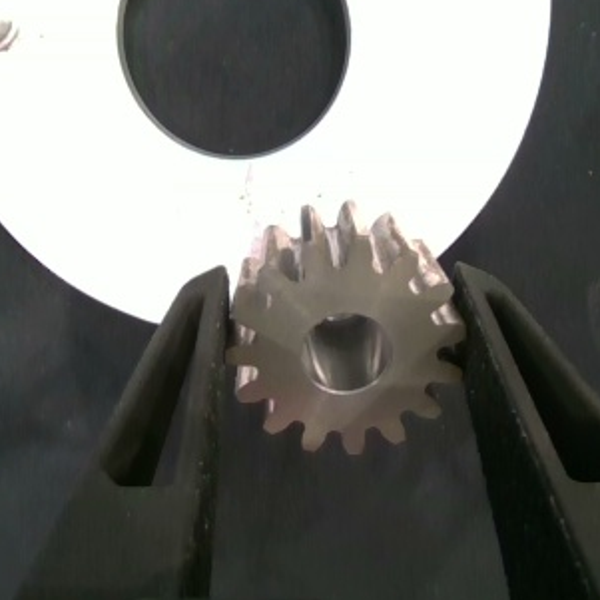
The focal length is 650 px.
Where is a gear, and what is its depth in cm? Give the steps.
Location: (333, 379)
Edges: (337, 432), (357, 219)
Size in pixels = sqrt((357 - 337)**2 + (432 - 219)**2) = 214 px
Physical size ~ 3.7 cm
Distance from the camera = focal length * physical size / size in pixels = 650 * 3.7 / 214 = 11.2 cm
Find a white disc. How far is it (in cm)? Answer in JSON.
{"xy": [134, 210], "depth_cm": 15.6}
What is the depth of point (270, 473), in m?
0.19
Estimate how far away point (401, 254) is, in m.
0.10
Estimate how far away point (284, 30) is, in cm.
14.6
